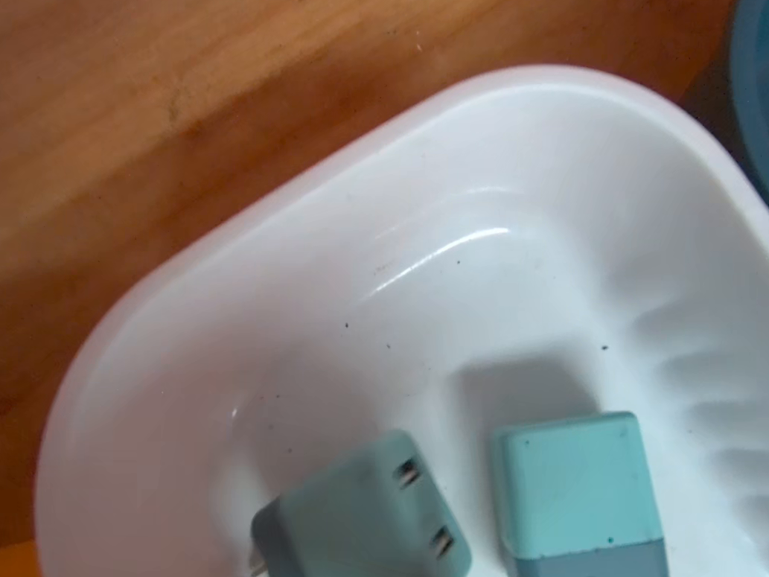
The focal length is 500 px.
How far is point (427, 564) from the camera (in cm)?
12.9
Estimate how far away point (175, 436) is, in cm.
13.5
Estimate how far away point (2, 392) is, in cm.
16.2
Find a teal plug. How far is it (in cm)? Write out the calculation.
Position in the image: (575, 505)
Endpoints: (498, 524), (654, 498)
Apparent size = √((654 - 498)² + (524 - 498)²) = 158 px
Real size ≈ 4.2 cm
Depth = focal length · real size / apparent size = 500 · 4.2 / 158 = 13.3 cm
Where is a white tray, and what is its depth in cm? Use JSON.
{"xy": [530, 257], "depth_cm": 16.6}
